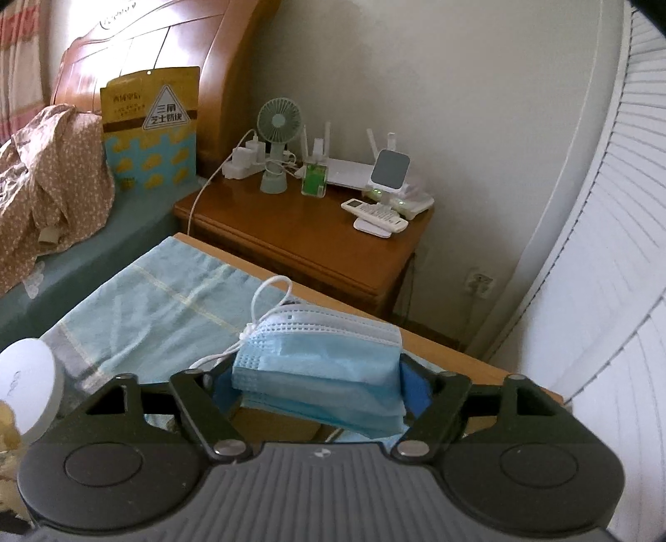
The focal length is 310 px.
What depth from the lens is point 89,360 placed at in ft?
0.801

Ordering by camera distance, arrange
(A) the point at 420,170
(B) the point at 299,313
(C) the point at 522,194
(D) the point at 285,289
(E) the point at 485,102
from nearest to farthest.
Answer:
(B) the point at 299,313 → (D) the point at 285,289 → (E) the point at 485,102 → (C) the point at 522,194 → (A) the point at 420,170

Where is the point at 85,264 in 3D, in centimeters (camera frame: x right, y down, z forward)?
(-46.1, -4.2, 47.4)

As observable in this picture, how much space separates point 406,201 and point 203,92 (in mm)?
565

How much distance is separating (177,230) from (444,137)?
2.186 feet

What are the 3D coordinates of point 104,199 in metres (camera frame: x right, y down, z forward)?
(-0.505, -0.201, 0.570)

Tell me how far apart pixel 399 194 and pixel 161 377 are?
563mm

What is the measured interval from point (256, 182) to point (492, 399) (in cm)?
71.3

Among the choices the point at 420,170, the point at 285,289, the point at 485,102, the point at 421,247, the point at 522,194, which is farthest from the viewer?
the point at 421,247

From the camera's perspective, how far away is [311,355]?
0.400 ft

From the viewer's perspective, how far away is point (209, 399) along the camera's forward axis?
76 millimetres

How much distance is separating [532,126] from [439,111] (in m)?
0.225

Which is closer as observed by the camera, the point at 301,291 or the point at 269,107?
the point at 301,291

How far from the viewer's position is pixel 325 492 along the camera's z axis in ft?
0.138

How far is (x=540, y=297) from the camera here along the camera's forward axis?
609mm

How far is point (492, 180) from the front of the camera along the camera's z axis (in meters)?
0.632

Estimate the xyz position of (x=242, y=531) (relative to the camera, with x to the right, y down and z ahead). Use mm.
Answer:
(-11, 35, 33)

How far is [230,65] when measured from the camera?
57.8 centimetres

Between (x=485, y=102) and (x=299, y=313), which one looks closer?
(x=299, y=313)

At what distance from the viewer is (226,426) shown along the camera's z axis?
0.063m

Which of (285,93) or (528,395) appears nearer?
(528,395)

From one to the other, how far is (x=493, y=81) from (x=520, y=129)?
125 mm

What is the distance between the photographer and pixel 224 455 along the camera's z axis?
50mm
